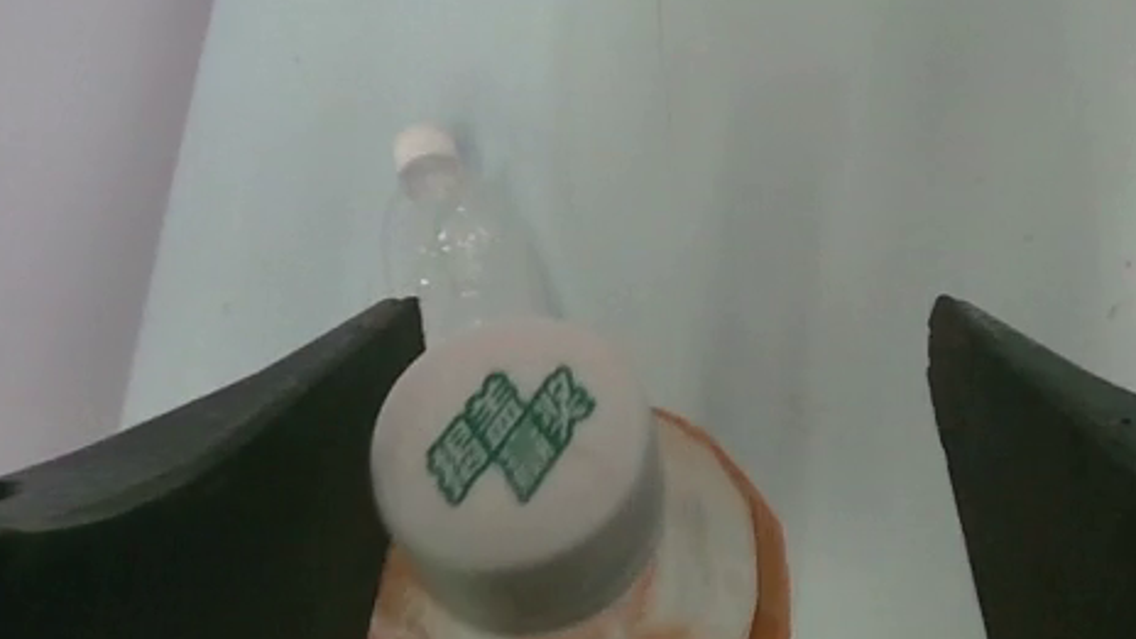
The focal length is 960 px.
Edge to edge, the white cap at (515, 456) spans 3.0 cm.
